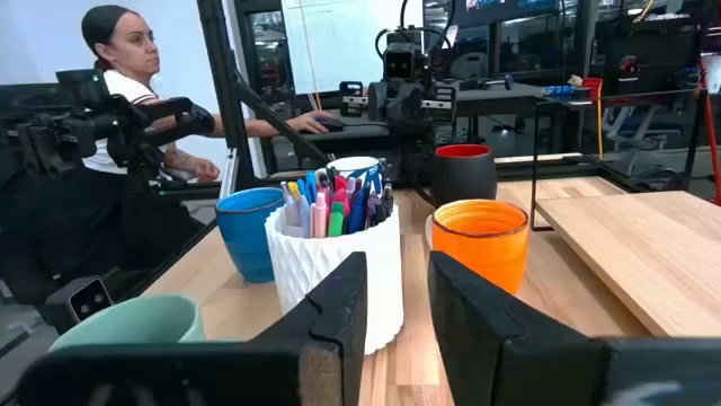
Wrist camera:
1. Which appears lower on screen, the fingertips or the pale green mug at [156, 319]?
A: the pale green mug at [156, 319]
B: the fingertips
A
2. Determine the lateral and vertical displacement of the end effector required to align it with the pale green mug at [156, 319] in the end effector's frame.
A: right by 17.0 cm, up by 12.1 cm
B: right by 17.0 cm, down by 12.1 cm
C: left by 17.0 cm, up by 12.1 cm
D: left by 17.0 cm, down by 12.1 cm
D
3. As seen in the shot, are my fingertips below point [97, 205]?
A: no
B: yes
B
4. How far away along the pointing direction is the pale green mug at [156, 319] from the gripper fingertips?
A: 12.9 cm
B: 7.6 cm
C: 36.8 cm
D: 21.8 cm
A
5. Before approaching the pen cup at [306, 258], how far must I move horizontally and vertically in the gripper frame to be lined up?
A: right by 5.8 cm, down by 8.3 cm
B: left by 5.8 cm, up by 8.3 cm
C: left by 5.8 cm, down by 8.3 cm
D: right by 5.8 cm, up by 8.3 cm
C
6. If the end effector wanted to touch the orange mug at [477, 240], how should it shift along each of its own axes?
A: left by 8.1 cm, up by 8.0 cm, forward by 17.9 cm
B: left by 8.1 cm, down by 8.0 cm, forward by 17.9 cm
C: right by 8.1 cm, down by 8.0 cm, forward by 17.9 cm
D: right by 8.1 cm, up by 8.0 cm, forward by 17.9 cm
C
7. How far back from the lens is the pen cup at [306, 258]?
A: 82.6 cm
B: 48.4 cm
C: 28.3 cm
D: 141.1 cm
C
